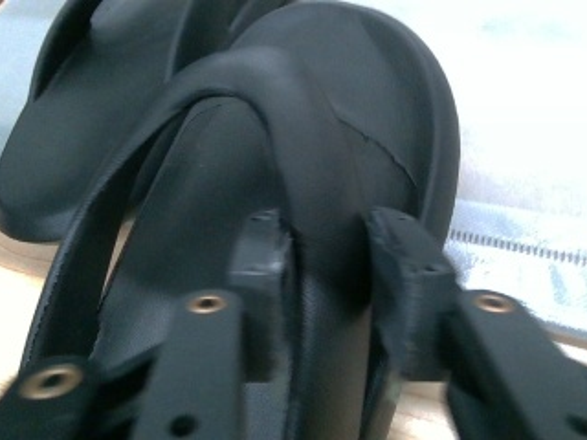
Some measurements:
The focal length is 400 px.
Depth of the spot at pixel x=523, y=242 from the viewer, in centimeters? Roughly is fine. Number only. 15
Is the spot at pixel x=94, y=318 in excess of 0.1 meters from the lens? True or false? true
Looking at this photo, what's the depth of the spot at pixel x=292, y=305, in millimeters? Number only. 85
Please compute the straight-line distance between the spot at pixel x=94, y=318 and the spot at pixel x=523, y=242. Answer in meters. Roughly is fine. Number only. 0.16
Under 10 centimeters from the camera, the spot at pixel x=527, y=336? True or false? true
